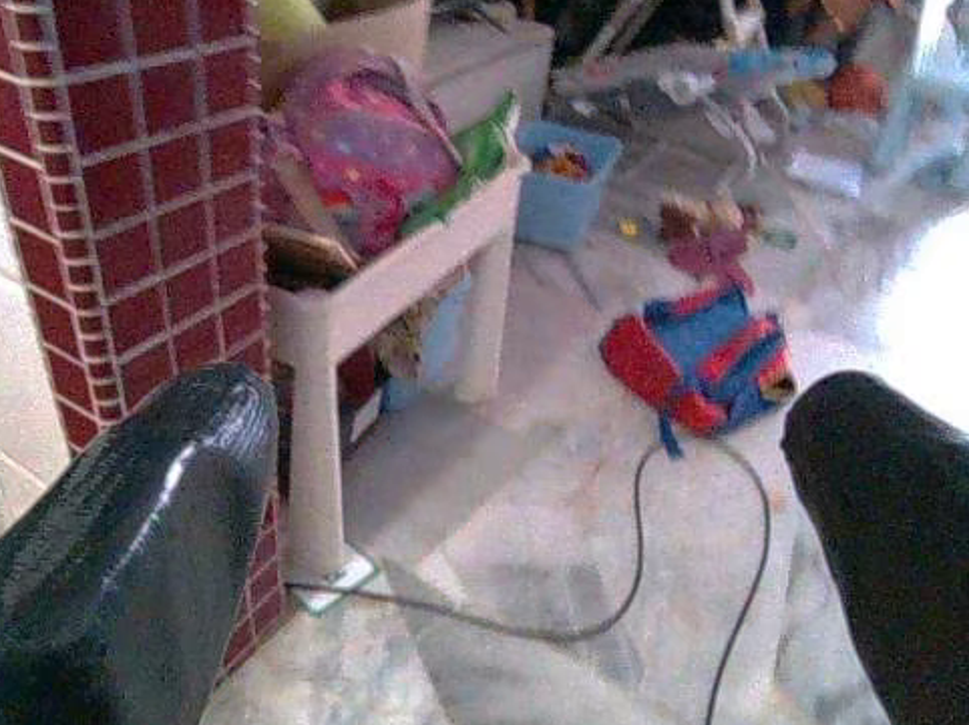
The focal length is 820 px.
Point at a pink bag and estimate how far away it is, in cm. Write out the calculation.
Location: (370, 135)
Edges: (314, 59), (413, 203)
Size in the image = √((413 - 314)² + (203 - 59)²) = 175 px
Physical size ≈ 18.6 cm
Distance from the camera = focal length · physical size / size in the image = 820 · 18.6 / 175 = 87.2 cm
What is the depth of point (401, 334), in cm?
107.4
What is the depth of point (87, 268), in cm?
51.4
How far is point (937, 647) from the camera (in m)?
0.07
